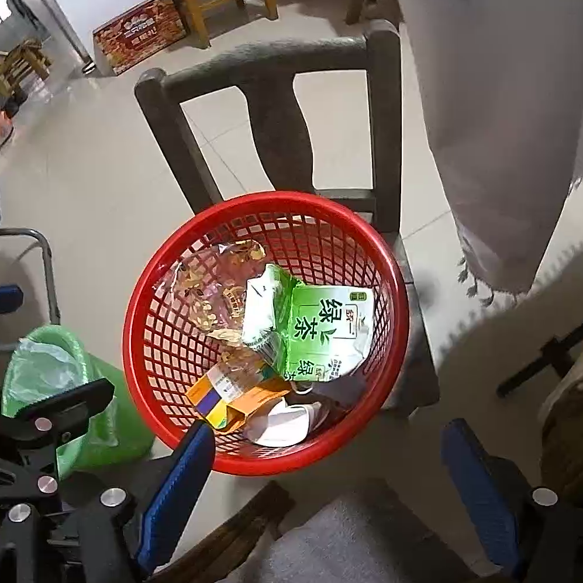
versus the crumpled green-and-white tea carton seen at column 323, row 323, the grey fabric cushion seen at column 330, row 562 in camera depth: closer
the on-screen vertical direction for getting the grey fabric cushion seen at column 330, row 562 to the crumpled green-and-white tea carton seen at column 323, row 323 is up
